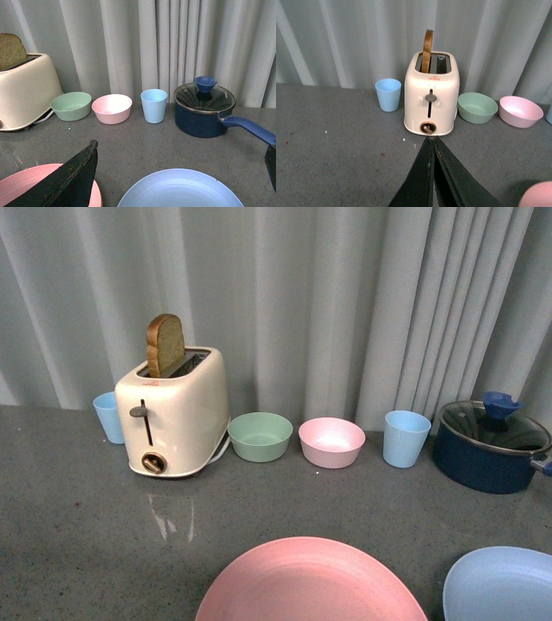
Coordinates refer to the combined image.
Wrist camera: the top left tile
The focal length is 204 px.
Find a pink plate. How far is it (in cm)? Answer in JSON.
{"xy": [30, 176], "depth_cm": 39.3}
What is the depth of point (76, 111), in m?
0.580
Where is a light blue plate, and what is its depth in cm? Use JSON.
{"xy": [180, 199], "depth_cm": 37.7}
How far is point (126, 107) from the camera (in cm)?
64.0
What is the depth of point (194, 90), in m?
0.589
